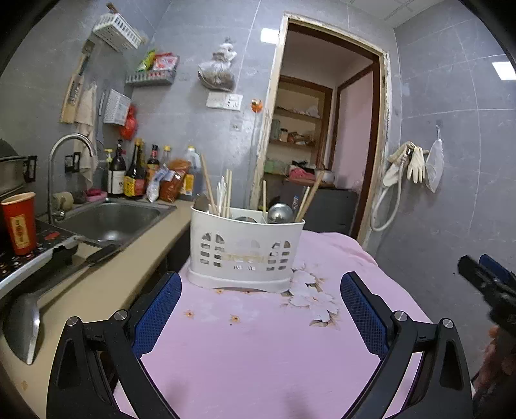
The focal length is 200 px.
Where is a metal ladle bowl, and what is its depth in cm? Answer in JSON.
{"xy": [280, 213], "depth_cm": 30.5}
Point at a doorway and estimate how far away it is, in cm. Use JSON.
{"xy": [322, 145], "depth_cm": 208.6}
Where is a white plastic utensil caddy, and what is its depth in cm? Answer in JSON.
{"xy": [245, 251], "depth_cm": 29.4}
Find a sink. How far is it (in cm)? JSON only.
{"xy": [110, 219], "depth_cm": 64.2}
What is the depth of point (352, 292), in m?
0.091
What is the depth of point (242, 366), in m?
0.170
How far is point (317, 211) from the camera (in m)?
1.403
